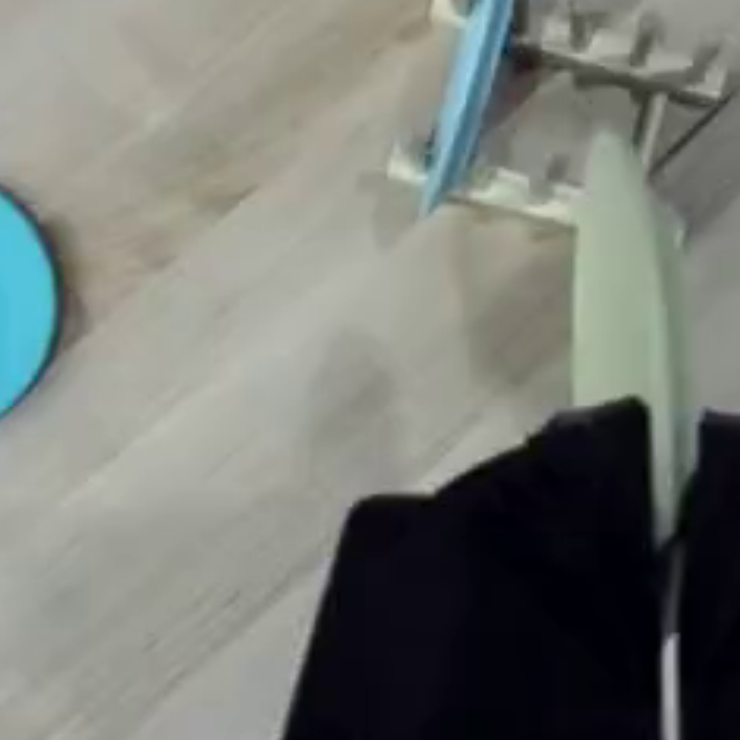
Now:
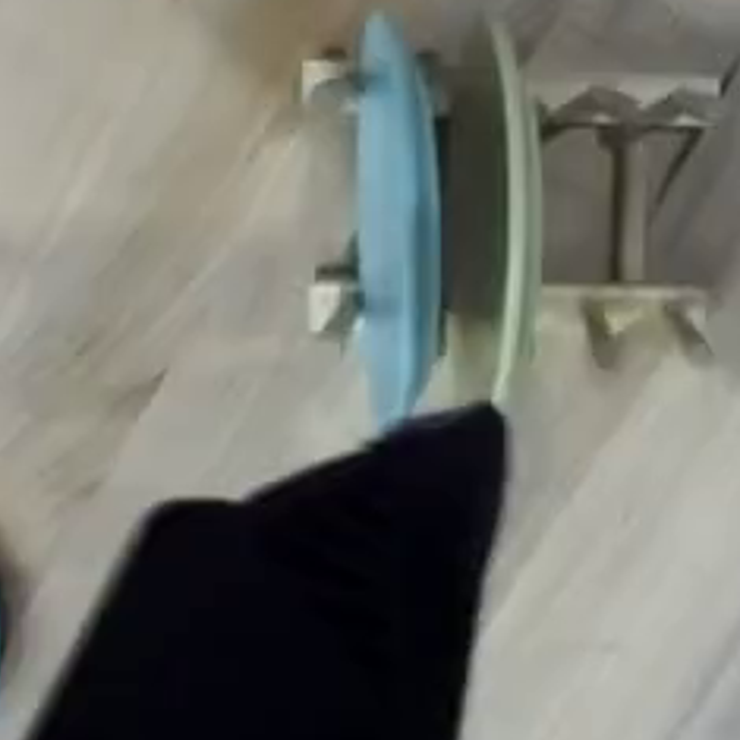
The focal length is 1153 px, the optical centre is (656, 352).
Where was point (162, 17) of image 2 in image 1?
out of view
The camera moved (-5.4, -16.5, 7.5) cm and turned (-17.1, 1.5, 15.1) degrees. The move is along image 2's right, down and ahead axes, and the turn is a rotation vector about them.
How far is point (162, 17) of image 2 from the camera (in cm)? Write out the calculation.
Same point in image 1: out of view, so can't triangulate
Estimated depth ≈ 34.3 cm
